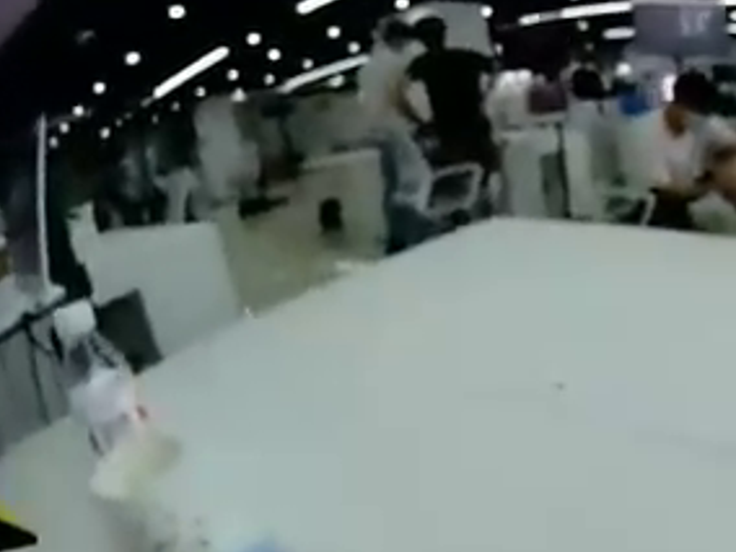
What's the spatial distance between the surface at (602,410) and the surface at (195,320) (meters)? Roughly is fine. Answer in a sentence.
I get 1.9 m.
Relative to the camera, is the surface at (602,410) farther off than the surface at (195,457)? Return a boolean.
False
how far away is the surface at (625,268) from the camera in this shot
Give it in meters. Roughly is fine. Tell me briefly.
About 0.7 m.
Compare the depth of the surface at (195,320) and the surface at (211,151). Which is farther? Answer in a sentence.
The surface at (211,151) is farther.
